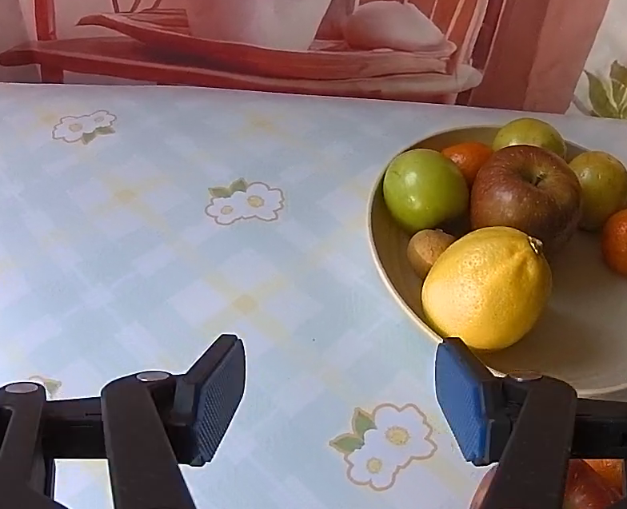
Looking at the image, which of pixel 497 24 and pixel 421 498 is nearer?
pixel 421 498

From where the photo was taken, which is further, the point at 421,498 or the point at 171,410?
the point at 421,498

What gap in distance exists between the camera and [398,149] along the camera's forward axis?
391 millimetres

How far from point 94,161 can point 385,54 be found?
281 millimetres

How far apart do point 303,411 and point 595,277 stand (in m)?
0.18

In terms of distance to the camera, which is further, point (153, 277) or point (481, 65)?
point (481, 65)

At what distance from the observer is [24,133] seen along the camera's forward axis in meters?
0.38

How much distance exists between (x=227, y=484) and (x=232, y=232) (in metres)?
0.14

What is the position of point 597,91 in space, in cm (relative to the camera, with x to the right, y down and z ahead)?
(29.7, -16.7, 55.9)

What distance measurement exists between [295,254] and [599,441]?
240 millimetres

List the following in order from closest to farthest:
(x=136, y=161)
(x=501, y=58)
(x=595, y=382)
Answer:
(x=595, y=382), (x=136, y=161), (x=501, y=58)

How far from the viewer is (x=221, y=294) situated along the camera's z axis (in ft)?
0.99

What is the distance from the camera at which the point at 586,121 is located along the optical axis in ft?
1.46

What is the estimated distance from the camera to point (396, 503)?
234 millimetres

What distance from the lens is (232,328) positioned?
28.7 cm

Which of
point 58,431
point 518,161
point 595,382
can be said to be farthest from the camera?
point 518,161

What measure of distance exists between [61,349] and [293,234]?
0.457 ft

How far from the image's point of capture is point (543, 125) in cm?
34.0

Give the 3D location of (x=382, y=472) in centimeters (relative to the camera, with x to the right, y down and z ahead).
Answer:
(2.9, 9.4, 24.3)

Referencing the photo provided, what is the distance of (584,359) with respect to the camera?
0.916ft

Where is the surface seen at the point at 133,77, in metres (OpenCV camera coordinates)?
(-0.173, -0.166, 0.535)

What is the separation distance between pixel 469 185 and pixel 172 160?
0.18m

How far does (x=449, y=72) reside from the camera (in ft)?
1.74
